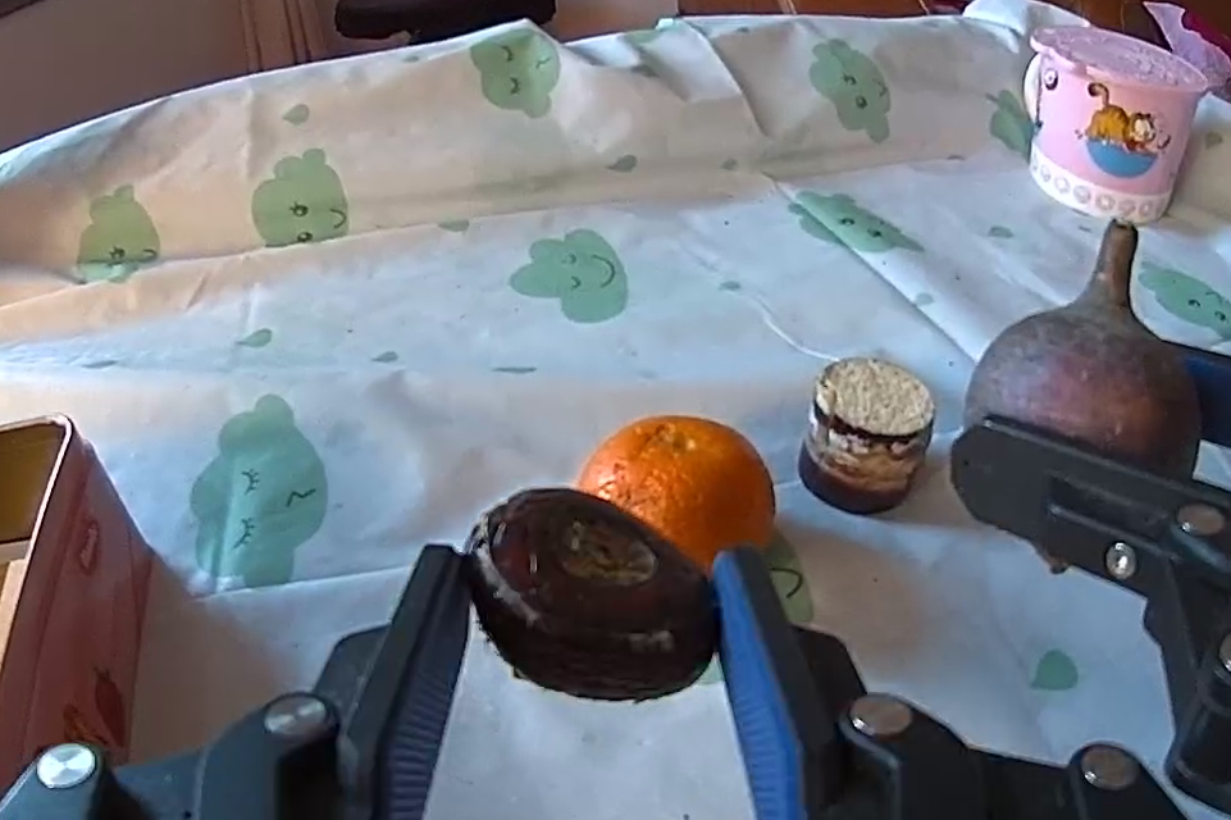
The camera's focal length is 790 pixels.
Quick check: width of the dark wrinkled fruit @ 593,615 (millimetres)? I'd estimate 40 millimetres.
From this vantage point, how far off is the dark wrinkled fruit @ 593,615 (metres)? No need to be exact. About 0.11 metres from the camera.
